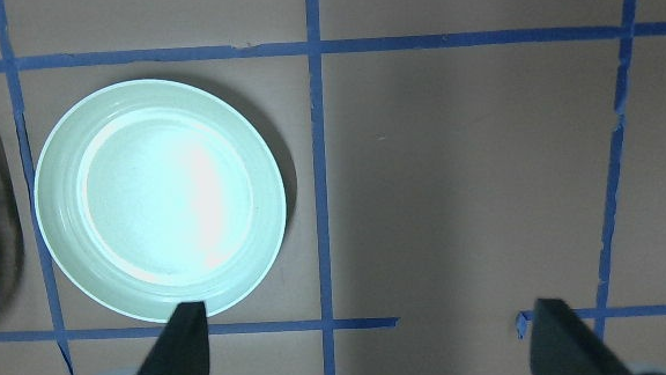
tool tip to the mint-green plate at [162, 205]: 32.3 centimetres
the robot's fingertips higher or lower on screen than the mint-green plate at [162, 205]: lower
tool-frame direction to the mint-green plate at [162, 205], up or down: down
